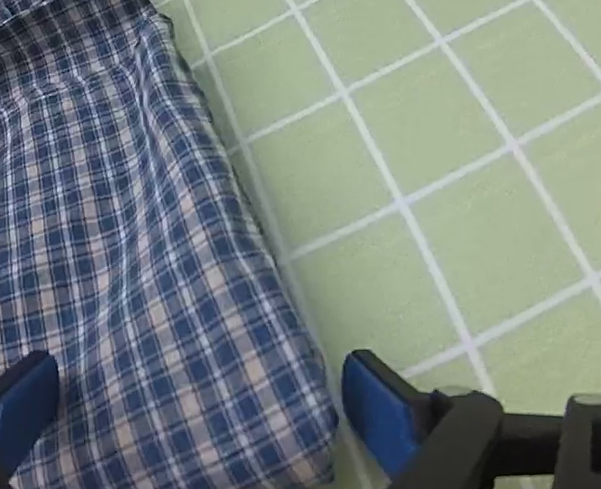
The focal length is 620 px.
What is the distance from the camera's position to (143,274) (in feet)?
0.515

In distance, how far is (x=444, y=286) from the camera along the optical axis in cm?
16.6

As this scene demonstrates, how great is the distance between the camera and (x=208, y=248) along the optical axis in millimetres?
147

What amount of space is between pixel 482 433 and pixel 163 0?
0.759ft

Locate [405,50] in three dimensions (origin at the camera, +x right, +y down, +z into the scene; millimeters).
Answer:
(36, -63, 199)

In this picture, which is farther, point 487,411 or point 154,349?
point 154,349

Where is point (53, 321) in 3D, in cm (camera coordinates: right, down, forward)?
(-7.2, 2.3, 17.4)

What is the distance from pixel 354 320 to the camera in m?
0.171

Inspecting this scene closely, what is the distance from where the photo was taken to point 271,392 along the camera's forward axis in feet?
0.420

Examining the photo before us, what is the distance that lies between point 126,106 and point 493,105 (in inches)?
4.81

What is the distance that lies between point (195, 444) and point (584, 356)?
0.097m

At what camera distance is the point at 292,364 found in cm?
12.9

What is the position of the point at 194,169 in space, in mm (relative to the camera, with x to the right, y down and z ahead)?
(-27, -19, 160)

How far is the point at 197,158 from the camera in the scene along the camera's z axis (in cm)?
16.2

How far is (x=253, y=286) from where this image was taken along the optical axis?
0.139m

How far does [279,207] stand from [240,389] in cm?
7.5

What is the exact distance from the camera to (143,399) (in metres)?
0.138

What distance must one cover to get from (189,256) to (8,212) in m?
0.082

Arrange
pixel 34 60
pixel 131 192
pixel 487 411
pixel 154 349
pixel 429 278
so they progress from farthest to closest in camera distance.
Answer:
pixel 34 60, pixel 131 192, pixel 429 278, pixel 154 349, pixel 487 411

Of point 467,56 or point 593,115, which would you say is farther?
point 467,56

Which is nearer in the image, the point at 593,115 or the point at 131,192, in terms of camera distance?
the point at 593,115

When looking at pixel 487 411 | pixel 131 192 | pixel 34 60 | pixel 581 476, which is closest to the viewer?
pixel 581 476
